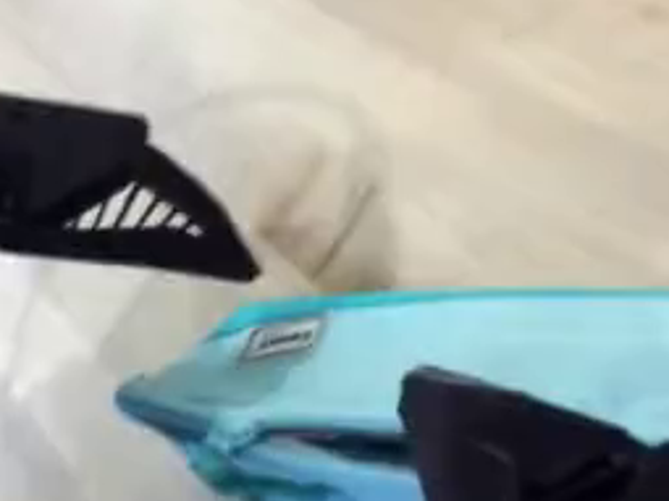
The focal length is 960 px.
**Depth-wise, which is further back, the spot at (531, 491) or the spot at (636, 268)?**
the spot at (636, 268)

**Which has more distance from the camera: the spot at (247, 255) or the spot at (48, 376)?**
the spot at (48, 376)

**Can you tell how far the spot at (187, 329) is from the camera?**
about 41.4 cm

**Relative to the camera, is the spot at (153, 224) nearer than the spot at (292, 43)? True or false?**
true

